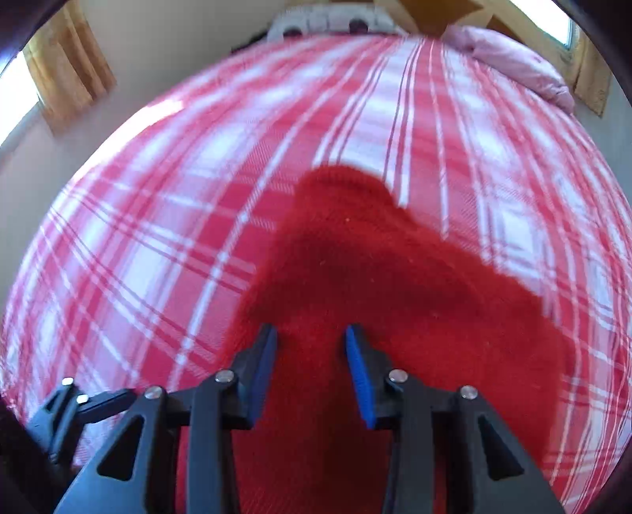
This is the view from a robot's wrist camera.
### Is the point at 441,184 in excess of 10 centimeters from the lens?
yes

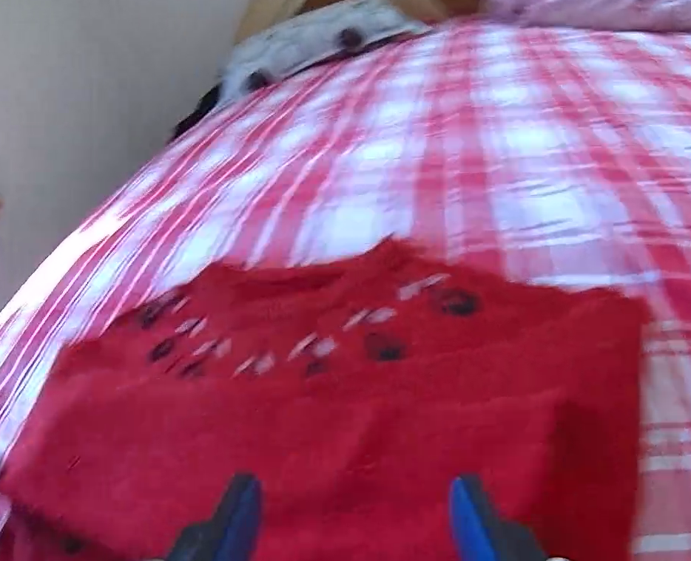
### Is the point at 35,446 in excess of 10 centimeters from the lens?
yes

